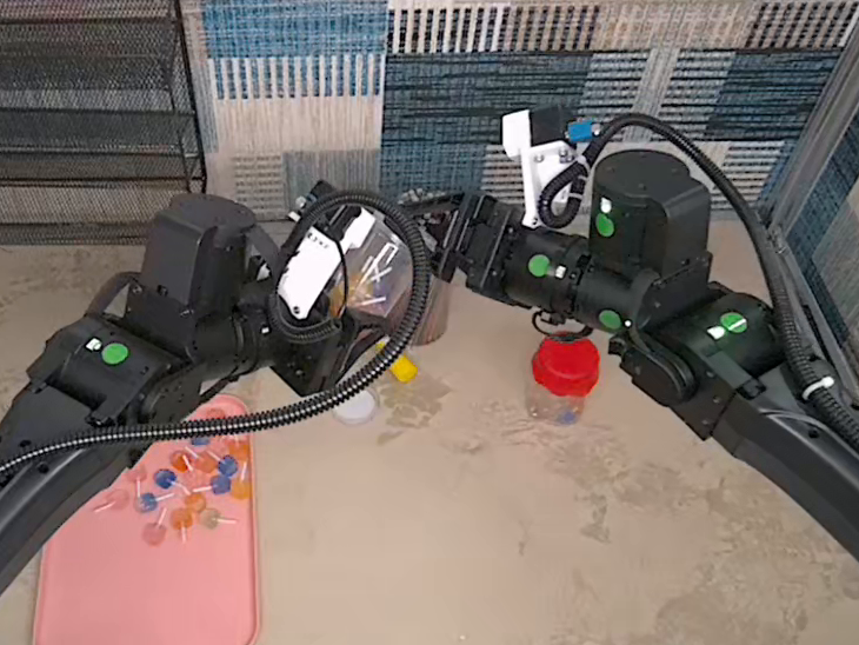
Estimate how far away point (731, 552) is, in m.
0.933
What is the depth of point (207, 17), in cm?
102.7
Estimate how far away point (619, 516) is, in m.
0.964
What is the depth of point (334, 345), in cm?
63.5
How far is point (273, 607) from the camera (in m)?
0.895
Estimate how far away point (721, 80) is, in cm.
110.7
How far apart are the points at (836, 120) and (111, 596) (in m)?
1.036
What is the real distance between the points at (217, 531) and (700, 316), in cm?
56.8
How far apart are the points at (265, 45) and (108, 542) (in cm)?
59.4
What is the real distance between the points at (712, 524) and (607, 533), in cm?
11.4
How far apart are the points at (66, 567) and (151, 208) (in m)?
0.525
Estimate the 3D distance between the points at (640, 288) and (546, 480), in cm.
49.6
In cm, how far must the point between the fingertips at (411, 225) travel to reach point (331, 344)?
13.8
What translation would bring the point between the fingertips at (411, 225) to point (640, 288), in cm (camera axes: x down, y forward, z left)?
5.5, -17.0, -12.2
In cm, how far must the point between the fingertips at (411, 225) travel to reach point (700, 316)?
24.0
